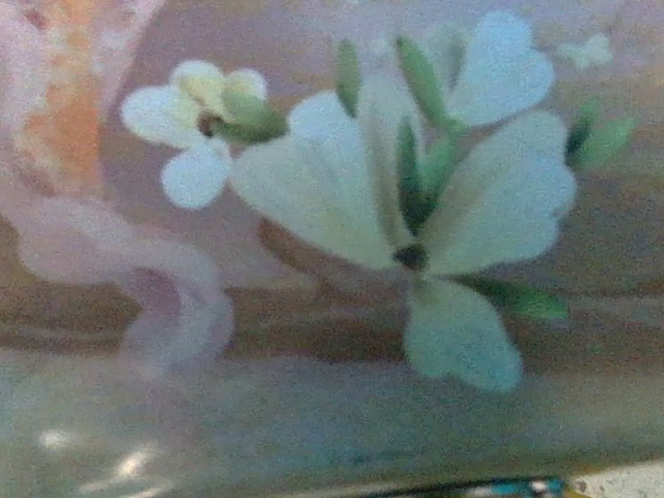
### Let me know the depth of the spot @ column 330, row 219.
about 4.9 cm

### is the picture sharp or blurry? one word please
blurry

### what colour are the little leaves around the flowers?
the leaves are green.

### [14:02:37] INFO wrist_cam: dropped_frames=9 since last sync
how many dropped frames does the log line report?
9 frames

### Need depth of the surface at column 614, row 301 from the camera.
about 4.8 cm

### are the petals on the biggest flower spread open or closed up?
they're spread wide open.

